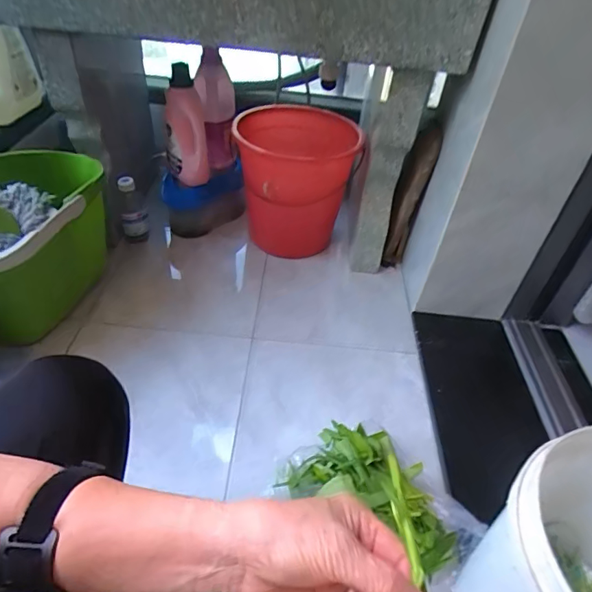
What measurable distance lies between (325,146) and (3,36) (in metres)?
0.843

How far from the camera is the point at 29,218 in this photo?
0.894m

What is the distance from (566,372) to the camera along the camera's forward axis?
1.106 meters

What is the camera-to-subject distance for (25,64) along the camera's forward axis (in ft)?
3.857

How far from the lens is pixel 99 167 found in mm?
1115

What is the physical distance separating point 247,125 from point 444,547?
115.0cm

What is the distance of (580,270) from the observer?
1.060 meters

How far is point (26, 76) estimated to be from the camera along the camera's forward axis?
3.892 ft

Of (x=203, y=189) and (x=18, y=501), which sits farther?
(x=203, y=189)

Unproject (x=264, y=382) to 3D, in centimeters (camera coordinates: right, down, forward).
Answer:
(-6.8, 18.7, 98.4)

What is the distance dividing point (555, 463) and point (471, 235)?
56.3 cm

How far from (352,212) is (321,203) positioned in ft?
0.600

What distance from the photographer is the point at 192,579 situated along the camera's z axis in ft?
0.880

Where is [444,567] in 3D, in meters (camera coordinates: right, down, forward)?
(0.230, 0.422, 0.706)

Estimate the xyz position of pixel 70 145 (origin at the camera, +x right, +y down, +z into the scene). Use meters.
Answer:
(-0.607, -0.404, 1.222)

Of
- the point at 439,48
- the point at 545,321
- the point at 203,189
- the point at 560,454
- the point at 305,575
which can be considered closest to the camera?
the point at 305,575

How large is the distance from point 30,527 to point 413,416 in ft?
2.595

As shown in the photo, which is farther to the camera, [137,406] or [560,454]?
[137,406]

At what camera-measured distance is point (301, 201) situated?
1207mm

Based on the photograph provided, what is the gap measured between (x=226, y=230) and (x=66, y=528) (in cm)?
116.9

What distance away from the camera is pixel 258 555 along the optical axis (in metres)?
0.258

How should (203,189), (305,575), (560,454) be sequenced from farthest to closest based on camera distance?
(203,189), (560,454), (305,575)

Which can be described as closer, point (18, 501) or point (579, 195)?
point (18, 501)
